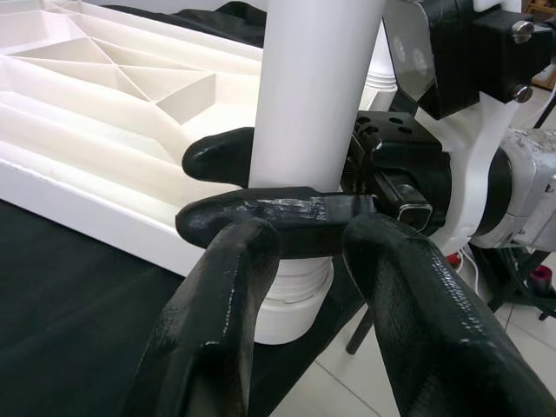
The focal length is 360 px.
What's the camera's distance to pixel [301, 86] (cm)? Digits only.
12

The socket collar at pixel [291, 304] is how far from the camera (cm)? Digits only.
18

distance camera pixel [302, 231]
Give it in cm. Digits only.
12

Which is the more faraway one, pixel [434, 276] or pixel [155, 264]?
pixel [155, 264]

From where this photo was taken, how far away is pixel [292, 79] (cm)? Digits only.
12

